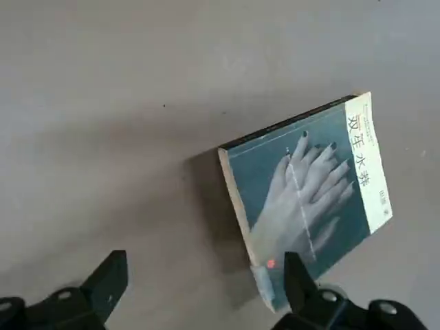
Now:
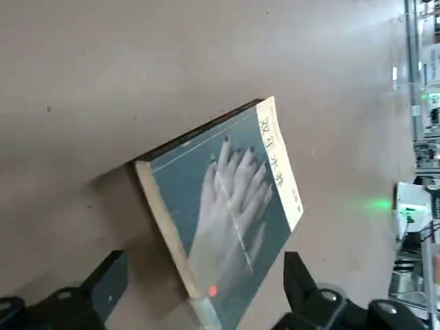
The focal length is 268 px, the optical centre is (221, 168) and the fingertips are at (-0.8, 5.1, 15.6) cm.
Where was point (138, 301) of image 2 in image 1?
[210, 256]
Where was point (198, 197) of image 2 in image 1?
[268, 182]
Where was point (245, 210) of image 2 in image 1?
[316, 201]
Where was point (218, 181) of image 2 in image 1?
[290, 172]
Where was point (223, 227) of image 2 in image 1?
[288, 213]
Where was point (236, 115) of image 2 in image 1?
[321, 111]
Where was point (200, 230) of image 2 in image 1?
[265, 211]
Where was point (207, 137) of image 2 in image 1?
[284, 132]
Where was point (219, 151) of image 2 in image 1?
[295, 145]
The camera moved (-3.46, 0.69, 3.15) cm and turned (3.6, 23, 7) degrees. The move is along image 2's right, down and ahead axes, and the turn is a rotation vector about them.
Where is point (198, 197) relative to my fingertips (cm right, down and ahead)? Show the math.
In image 1: (268, 182)
Lens distortion: small
With the camera's turn undone = (268, 182) rotated by (-3.6, -23, -7) degrees = (162, 200)
Shift in x = 162 - 198 = -36 px
Pixels from centre = 162 - 221 = -59 px
Depth = (focal length × move right - pixels from centre × move ahead) / shift = (268 × (-3.46) - (-59) × 3.15) / (-36) = (-927.28 - (-185.85)) / (-36) = -741.43 / (-36) = 20.6 cm
Right of the camera = (x - centre x) × depth / focal length = (198 - 221) × 20.6 / 268 = -1.8 cm
Down from the camera = (y - centre y) × depth / focal length = (197 - 168) × 20.6 / 268 = 2.2 cm
From the fingertips = (right, down, depth) - fingertips = (-1.8, 2.2, 20.6) - (-0.8, 5.1, 15.6) = (-1.0, -2.9, 5.0) cm
If I closed now, would that point be between the fingertips? no
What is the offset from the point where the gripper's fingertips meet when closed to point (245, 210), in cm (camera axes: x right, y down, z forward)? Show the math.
In image 1: (316, 201)
Lens distortion: small
With the camera's turn undone = (316, 201) rotated by (-3.6, -23, -7) degrees = (209, 211)
Shift in x = 209 - 245 = -36 px
Pixels from centre = 209 - 221 = -12 px
Depth = (focal length × move right - pixels from centre × move ahead) / shift = (268 × (-3.46) - (-12) × 3.15) / (-36) = (-927.28 - (-37.8)) / (-36) = -889.48 / (-36) = 24.7 cm
Right of the camera = (x - centre x) × depth / focal length = (245 - 221) × 24.7 / 268 = 2.2 cm
Down from the camera = (y - centre y) × depth / focal length = (210 - 168) × 24.7 / 268 = 3.9 cm
From the fingertips = (right, down, depth) - fingertips = (2.2, 3.9, 24.7) - (-0.8, 5.1, 15.6) = (3.0, -1.2, 9.1) cm
If I closed now, would that point be between the fingertips? no
